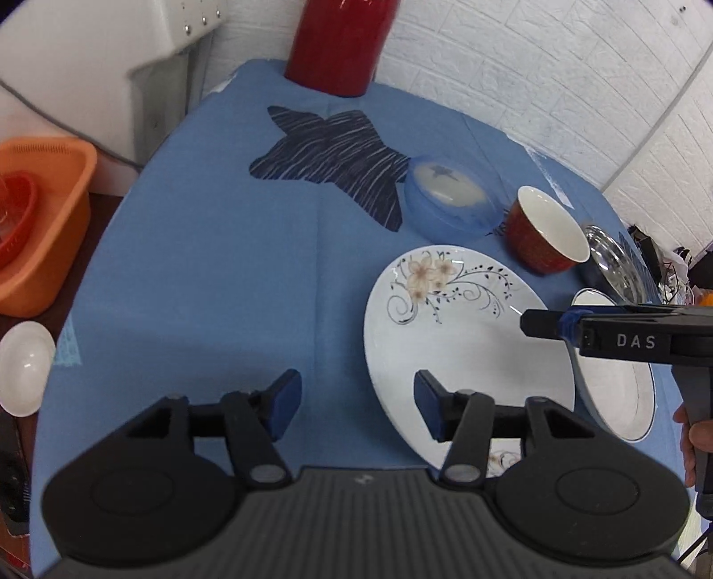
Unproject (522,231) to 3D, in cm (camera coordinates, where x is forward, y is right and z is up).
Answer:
(30.4, 15.4, 6.5)

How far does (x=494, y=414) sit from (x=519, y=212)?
0.271 m

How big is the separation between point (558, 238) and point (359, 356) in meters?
0.292

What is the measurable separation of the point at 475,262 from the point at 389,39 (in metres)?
0.458

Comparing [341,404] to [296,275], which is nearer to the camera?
[341,404]

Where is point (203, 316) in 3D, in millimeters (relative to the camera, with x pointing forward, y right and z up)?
(191, -104, -12)

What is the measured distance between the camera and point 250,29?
40.5 centimetres

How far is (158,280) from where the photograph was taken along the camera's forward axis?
0.191 meters

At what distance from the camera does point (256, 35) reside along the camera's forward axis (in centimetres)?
41.8

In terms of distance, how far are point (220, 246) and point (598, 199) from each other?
788 millimetres

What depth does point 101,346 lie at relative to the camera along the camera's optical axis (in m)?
0.153

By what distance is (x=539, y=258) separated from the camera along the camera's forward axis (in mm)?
303

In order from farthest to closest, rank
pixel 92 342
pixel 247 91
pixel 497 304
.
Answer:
pixel 247 91 → pixel 497 304 → pixel 92 342

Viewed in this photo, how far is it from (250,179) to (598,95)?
720 millimetres

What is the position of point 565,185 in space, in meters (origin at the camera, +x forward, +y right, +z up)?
(0.564, 0.400, 0.224)

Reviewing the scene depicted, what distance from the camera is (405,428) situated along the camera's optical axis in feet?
0.546

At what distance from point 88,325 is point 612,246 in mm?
594

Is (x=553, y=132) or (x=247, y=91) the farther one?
(x=553, y=132)

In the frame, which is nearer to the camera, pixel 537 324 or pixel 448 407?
pixel 448 407

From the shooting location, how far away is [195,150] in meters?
0.268

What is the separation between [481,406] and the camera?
9.2 cm

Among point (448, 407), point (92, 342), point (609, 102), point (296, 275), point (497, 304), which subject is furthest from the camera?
point (609, 102)

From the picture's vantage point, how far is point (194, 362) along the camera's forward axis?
0.174m
